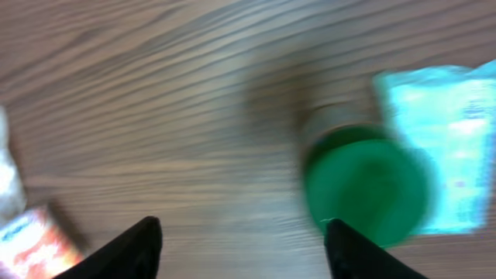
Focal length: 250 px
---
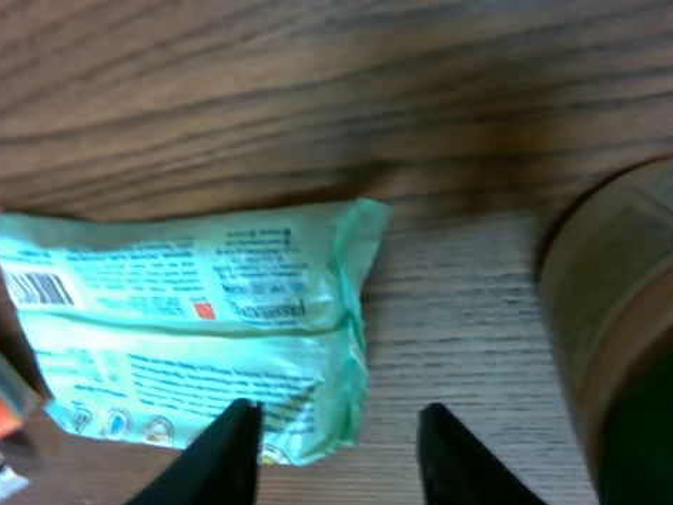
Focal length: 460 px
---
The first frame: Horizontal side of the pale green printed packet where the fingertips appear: left
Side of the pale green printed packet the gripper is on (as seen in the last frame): right
